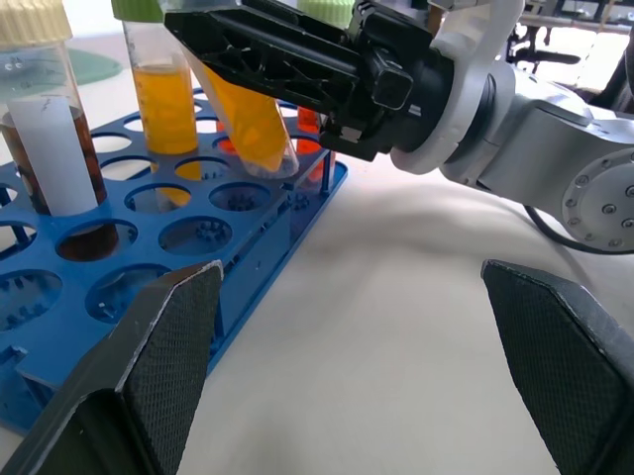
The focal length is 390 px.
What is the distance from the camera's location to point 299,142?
252 mm

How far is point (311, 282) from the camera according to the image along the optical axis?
20.6cm

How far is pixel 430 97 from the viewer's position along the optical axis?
161 mm

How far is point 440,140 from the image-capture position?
16.8 cm

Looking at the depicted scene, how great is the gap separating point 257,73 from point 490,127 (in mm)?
109

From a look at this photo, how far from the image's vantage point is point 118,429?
58 millimetres

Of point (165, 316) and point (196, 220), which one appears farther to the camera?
point (196, 220)

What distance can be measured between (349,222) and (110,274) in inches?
5.91

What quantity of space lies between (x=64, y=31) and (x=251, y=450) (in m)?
0.161

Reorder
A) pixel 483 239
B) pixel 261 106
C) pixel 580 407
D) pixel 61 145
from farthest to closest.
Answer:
1. pixel 483 239
2. pixel 261 106
3. pixel 61 145
4. pixel 580 407

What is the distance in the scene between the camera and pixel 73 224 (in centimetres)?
16.4

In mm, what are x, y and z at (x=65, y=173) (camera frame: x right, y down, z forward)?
(-103, -28, 159)

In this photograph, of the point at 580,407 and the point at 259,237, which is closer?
the point at 580,407

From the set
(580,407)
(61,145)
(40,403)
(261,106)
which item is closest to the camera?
(580,407)

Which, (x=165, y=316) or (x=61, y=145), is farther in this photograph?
(x=61, y=145)

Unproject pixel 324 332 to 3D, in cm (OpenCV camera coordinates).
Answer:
(0.4, 4.2, 17.9)

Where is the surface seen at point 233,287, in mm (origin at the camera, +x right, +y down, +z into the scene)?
(-34, 19, 161)

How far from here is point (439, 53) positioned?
0.160 meters

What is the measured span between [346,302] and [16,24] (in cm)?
16.7

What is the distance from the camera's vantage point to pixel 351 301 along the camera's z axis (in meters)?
0.196

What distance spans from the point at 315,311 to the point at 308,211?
86 mm

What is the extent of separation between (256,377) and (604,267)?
0.218 meters

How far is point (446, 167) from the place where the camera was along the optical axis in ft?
0.666
